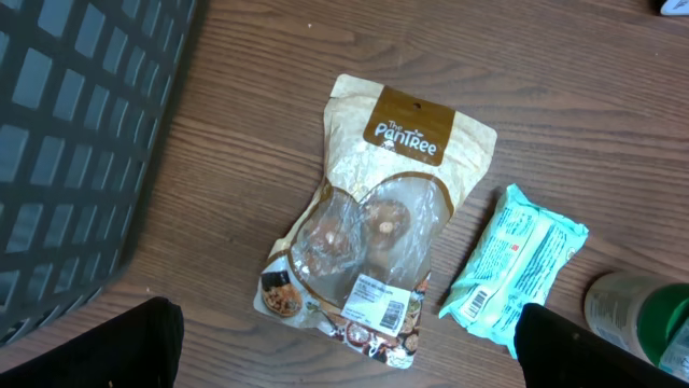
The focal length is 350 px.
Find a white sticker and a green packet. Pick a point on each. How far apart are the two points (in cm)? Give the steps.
White sticker: at (377, 301), depth ≈ 28.0 cm
Green packet: at (532, 240), depth ≈ 28.7 cm
Difference across the image ≈ 13.7 cm
Depth difference = 28.7 − 28.0 = 0.7 cm
Straight-line distance = √(difference across the image² + depth difference²) = √(13.7² + 0.7²) = 13.7 cm
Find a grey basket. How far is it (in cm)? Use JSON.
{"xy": [92, 52], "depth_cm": 19.0}
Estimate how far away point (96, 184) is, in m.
0.223
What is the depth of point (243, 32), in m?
0.332
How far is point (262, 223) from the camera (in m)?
0.320
